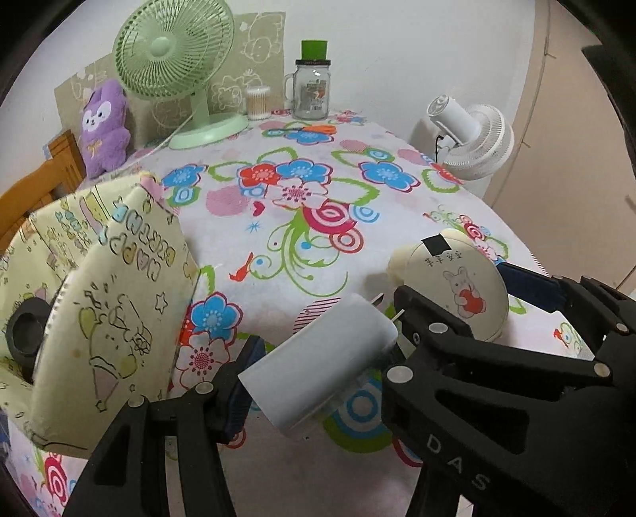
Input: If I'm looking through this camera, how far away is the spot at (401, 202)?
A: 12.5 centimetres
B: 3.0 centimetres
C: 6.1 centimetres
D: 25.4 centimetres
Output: D
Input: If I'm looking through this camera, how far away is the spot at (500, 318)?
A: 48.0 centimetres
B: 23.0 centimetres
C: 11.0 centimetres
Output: C
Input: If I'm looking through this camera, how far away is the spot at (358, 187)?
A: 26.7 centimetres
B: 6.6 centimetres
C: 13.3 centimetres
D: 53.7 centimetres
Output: A
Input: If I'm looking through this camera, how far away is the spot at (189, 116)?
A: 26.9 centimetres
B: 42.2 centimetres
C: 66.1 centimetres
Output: B
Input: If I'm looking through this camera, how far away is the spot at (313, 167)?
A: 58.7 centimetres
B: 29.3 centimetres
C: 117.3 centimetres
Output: B
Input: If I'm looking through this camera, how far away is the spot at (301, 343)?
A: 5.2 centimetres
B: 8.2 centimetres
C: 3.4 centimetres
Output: B
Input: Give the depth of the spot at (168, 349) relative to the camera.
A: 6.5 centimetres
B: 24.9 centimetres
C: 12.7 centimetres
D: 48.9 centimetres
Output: C
